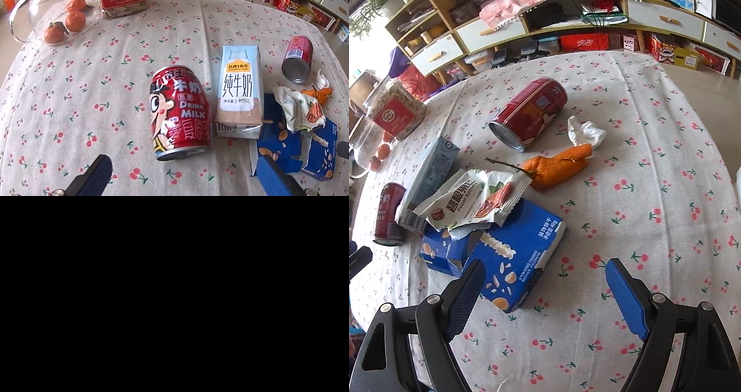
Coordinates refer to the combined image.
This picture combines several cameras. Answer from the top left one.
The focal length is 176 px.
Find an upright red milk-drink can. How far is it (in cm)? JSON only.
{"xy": [181, 111], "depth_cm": 14.6}
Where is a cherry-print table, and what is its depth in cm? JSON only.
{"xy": [76, 88], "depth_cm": 19.9}
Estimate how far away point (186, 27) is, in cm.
27.1
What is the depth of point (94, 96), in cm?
19.7
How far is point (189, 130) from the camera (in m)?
0.14
